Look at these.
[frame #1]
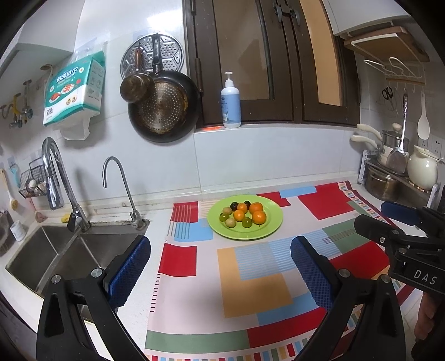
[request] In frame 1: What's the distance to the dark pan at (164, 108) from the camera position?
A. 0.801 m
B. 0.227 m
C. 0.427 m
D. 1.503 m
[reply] C
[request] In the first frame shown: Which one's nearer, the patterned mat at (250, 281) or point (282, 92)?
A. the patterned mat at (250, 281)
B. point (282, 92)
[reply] A
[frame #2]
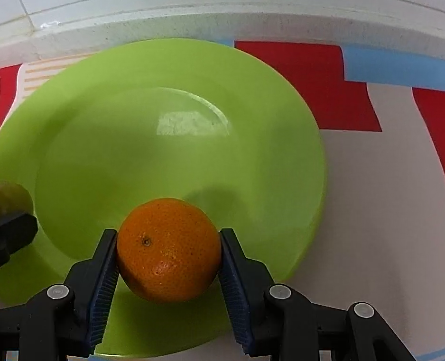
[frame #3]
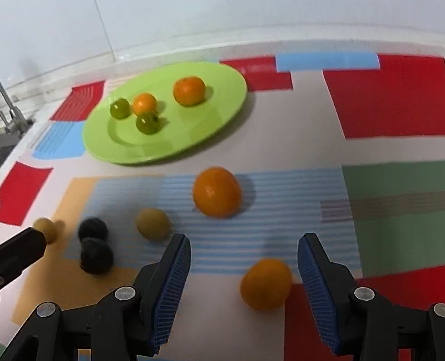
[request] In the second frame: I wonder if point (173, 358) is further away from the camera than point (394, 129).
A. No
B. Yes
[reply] A
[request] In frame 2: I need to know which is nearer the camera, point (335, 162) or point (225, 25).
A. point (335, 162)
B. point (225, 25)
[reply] A
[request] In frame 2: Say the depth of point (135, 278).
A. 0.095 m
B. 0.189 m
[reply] A
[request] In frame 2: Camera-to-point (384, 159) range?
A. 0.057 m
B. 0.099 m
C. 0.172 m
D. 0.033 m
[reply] C
